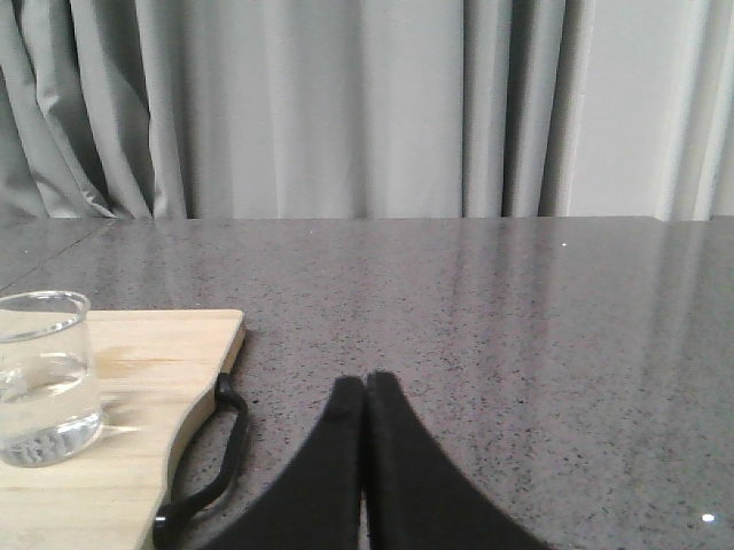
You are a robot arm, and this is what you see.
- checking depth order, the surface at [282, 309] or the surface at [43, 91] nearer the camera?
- The surface at [282, 309]
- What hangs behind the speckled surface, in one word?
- Curtains
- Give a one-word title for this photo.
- Tabletop
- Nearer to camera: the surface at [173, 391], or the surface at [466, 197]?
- The surface at [173, 391]
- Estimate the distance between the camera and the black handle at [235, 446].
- 26.4 cm
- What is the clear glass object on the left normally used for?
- Holding drinks
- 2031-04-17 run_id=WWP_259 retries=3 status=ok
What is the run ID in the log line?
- WWP_259
